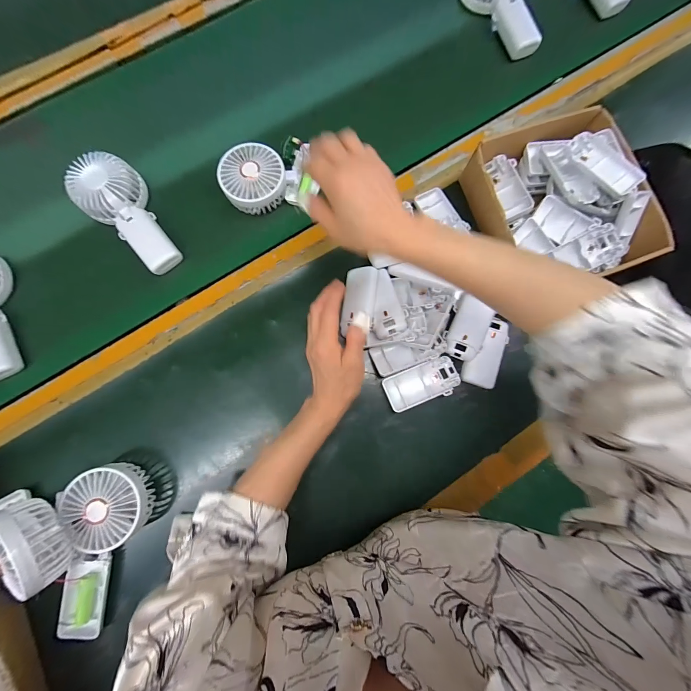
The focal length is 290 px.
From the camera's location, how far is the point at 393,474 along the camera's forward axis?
37.8cm

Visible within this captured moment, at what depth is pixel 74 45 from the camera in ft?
1.572

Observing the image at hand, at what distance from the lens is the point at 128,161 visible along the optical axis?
429 millimetres

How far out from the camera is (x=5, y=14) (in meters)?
0.470

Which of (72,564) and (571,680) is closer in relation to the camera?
(571,680)

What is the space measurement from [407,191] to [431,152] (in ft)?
0.290

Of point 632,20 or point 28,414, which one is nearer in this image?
point 28,414

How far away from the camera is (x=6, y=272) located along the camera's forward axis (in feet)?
1.315

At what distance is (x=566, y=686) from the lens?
0.133m

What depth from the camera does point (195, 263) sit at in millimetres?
439

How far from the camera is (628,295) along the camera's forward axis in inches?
8.61

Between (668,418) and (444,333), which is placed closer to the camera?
(668,418)

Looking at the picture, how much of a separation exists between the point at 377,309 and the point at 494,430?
0.730 feet

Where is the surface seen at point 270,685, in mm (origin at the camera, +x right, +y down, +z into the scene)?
(-47, 213, 184)

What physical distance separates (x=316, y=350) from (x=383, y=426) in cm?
15.0

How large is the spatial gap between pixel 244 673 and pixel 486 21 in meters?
0.885

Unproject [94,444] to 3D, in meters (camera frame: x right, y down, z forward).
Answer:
(-0.315, 0.125, 0.370)

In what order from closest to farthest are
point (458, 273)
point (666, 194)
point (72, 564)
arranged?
point (458, 273), point (72, 564), point (666, 194)

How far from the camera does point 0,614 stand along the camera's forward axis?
0.996 feet

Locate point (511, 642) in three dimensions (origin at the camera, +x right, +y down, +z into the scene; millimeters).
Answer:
(89, 160, 158)

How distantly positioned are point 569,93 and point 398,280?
42.7 cm

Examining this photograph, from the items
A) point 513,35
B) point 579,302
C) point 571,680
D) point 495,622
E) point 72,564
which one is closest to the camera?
point 571,680

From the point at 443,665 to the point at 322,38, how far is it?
2.535 ft
